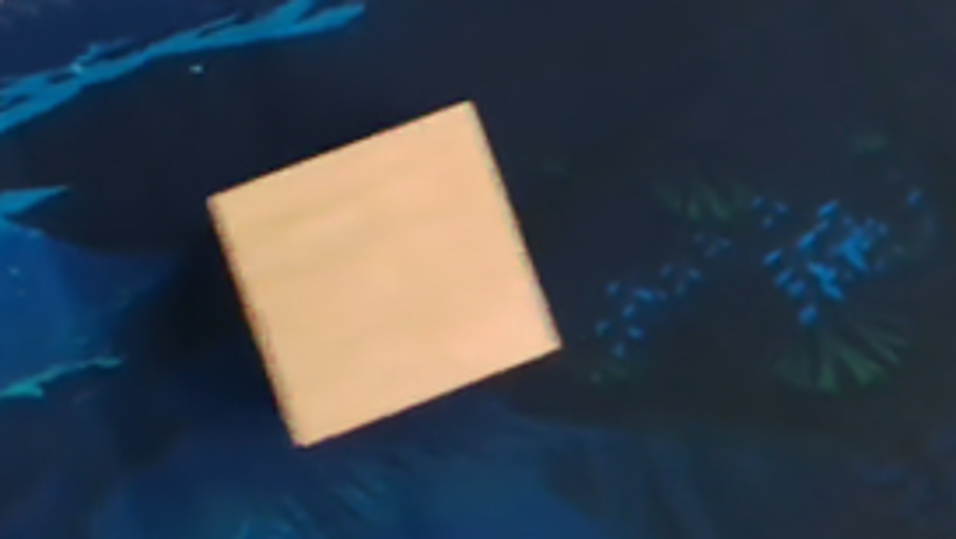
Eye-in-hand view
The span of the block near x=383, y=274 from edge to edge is 6.3 centimeters.
